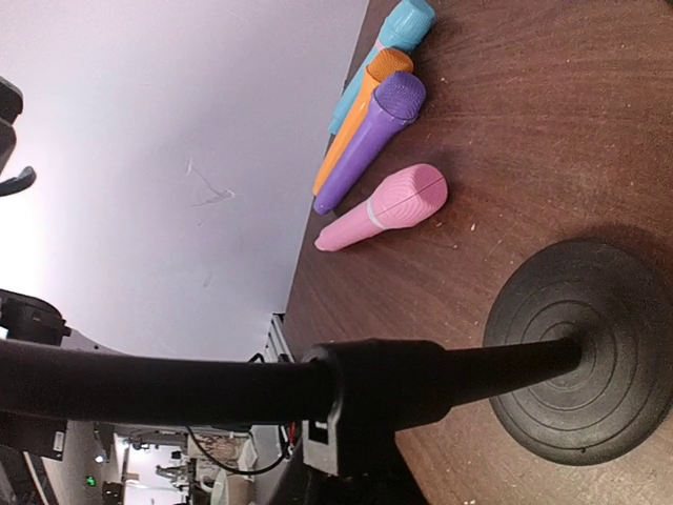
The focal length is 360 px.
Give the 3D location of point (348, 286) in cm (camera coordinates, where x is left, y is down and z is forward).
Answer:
(-0.8, 4.3, 41.2)

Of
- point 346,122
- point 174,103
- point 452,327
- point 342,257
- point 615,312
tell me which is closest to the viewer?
point 615,312

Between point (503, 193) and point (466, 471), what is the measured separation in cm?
19.1

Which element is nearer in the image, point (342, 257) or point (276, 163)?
point (342, 257)

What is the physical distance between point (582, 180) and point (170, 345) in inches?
27.81

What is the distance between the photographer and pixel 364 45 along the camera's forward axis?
19.25 inches

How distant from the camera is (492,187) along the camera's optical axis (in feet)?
0.753

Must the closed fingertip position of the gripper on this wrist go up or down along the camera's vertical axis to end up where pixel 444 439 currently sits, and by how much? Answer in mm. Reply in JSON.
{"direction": "down", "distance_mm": 83}

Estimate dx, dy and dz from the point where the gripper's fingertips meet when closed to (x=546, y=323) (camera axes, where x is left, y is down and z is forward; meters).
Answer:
(-0.094, -0.020, 0.054)

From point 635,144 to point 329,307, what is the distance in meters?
0.378

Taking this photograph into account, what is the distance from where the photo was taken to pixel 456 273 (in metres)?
0.252

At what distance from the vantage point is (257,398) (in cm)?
6.7

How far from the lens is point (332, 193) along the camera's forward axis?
1.453 ft

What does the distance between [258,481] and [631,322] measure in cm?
76.7

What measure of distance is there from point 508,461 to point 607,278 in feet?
0.418

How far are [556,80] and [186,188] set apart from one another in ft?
1.809

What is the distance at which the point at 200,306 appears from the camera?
634 millimetres

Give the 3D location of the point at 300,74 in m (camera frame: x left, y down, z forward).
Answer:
(0.070, -0.298, 0.556)

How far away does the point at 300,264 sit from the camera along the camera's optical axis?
0.589 metres

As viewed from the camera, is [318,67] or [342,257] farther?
[318,67]

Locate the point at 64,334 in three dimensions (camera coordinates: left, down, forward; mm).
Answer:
(302, 92, 301)

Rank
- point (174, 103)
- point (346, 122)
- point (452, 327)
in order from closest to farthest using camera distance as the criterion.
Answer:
1. point (452, 327)
2. point (346, 122)
3. point (174, 103)

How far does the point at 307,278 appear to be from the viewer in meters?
0.545

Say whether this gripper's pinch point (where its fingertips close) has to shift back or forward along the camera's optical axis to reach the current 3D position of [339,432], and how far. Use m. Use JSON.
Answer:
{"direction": "back", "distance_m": 0.027}

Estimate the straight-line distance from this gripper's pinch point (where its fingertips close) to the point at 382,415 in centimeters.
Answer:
3.1

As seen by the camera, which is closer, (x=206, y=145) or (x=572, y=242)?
(x=572, y=242)

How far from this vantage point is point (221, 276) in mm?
629
